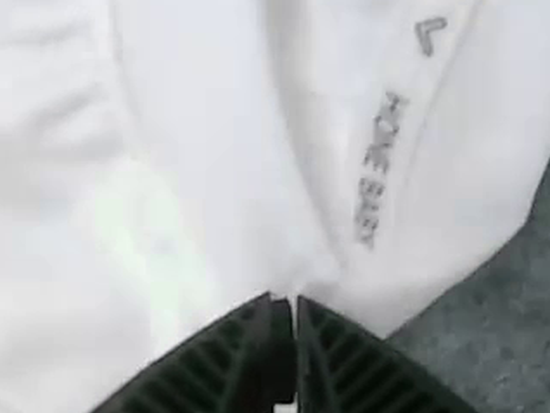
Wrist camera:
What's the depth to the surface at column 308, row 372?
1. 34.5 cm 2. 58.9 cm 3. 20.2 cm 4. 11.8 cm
4. 11.8 cm
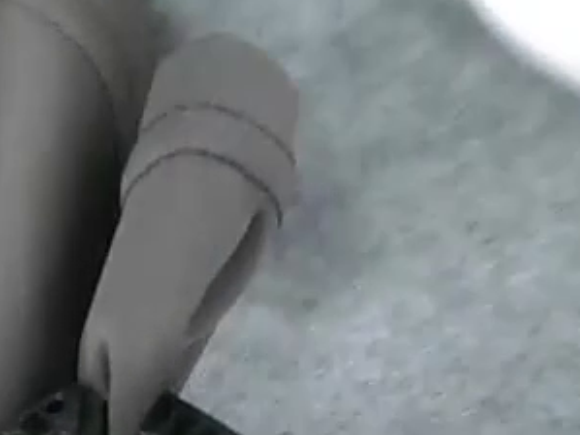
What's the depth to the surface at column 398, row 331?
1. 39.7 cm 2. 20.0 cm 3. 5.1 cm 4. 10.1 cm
2. 20.0 cm
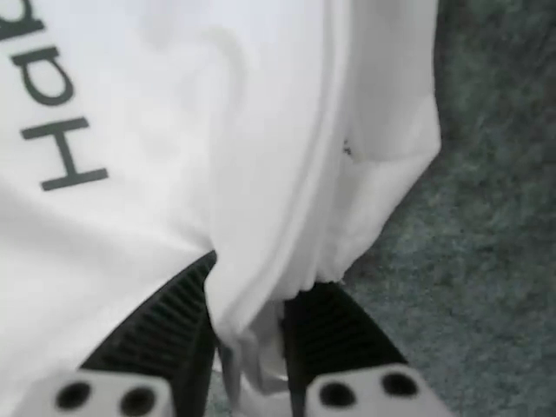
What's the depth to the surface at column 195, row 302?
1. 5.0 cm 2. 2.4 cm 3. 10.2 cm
3. 10.2 cm
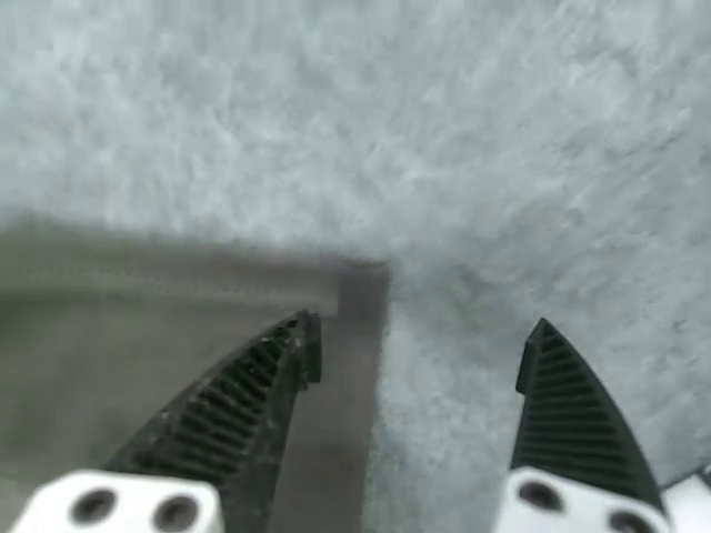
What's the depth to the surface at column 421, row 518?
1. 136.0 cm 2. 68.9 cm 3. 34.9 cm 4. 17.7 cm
4. 17.7 cm
